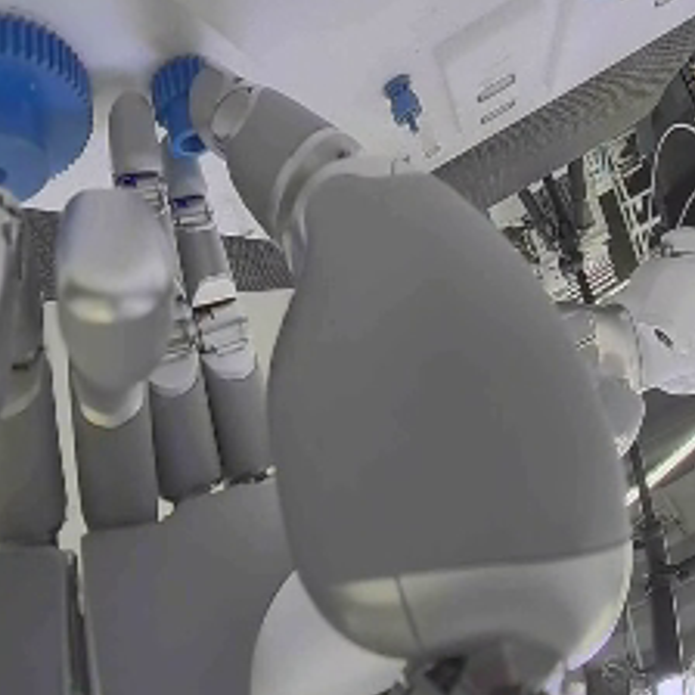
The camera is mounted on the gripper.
Question: I need to know: is point <560, 38> nearer the camera than point <76, 66> is?
Answer: no

Question: Can you estimate how far point <426, 144> is from point <321, 69>? Roughly is fine.
Answer: Somewhere around 13 centimeters.

Question: hey which is further back, point <442, 44> or point <631, 110>
Answer: Farther: point <631, 110>

Question: I'm wondering how far point <442, 44> is from point <656, 76>. Roughly is fine.
Answer: That's roughly 40 centimeters.

Question: From where the camera sits, does point <321, 69> lie nearer than point <656, 76>?
Answer: yes

Question: Point <631, 110> and point <560, 38>: distance? Roughly is fine.
Answer: It's about 39 centimeters.

